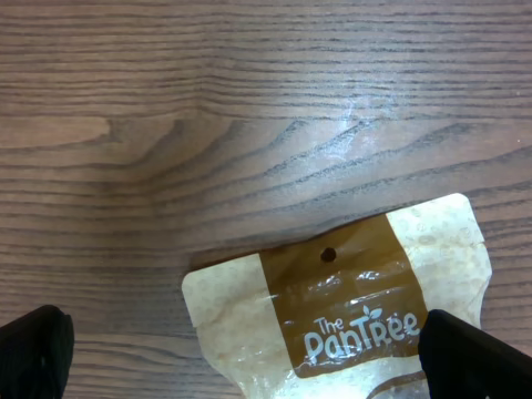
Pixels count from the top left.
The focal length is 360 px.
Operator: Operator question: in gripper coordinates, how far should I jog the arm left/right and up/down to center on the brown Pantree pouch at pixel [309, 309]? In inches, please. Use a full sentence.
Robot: To line the gripper up with the brown Pantree pouch at pixel [309, 309] in its own frame, it should move 1.4 in right and 2.1 in down.
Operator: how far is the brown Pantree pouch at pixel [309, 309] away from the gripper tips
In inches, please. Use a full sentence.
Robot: The gap from the gripper tips to the brown Pantree pouch at pixel [309, 309] is around 3.5 in.
